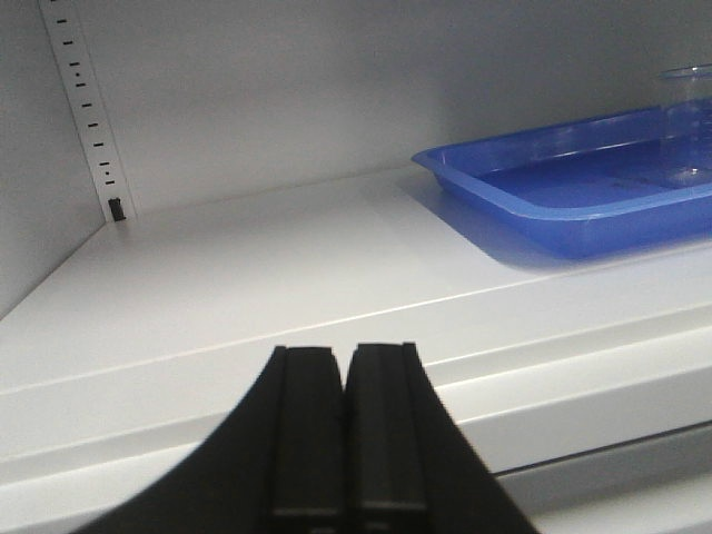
<question>Find the distance between pixel (109, 234) and the camera. (Unit: centimeters) Just the number.</question>
<answer>52.8</answer>
<question>Using depth, how far is pixel (619, 129) from pixel (491, 85)? (Unit: centimeters) Just the number.</question>
<answer>14.6</answer>
<question>Which one is closer up, pixel (533, 447) or pixel (619, 129)?</question>
<answer>pixel (533, 447)</answer>
<question>Give me the range from the camera to pixel (378, 100). (Unit: centimeters) Just the number.</question>
<answer>59.0</answer>
<question>Estimate depth: pixel (259, 413). (Unit: centimeters) Just the number.</question>
<answer>8.8</answer>
